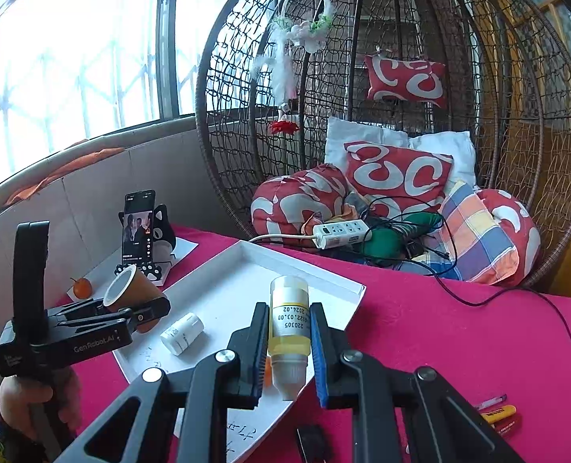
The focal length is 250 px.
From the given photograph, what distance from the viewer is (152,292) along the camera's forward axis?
0.660 ft

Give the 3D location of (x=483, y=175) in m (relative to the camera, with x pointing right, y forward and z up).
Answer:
(0.672, 0.616, 0.204)

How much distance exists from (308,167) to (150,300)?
74.1 cm

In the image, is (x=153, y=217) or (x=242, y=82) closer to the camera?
(x=153, y=217)

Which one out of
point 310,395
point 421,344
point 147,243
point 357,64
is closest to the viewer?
point 310,395

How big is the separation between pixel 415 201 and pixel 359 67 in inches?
22.19

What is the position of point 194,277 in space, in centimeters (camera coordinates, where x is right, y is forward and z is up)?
(-15.1, 38.3, -7.6)

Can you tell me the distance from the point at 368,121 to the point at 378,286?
0.755 meters

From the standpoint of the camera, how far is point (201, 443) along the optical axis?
3.7 cm

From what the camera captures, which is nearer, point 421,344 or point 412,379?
point 412,379

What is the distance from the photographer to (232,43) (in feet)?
1.654

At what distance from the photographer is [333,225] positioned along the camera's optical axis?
0.516 meters

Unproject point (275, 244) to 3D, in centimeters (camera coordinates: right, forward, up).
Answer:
(-2.0, 51.4, -2.8)

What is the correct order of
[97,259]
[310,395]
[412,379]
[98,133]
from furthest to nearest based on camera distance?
[98,133]
[97,259]
[310,395]
[412,379]

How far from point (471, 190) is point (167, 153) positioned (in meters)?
0.836

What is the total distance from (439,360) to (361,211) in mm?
490

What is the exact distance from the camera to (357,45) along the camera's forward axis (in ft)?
2.293

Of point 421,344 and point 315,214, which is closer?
point 421,344

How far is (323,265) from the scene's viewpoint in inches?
17.46

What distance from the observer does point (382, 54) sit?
68.7 cm

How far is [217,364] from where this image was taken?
6.7 centimetres

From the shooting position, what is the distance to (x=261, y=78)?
25.19 inches

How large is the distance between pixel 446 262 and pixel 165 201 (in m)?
0.734
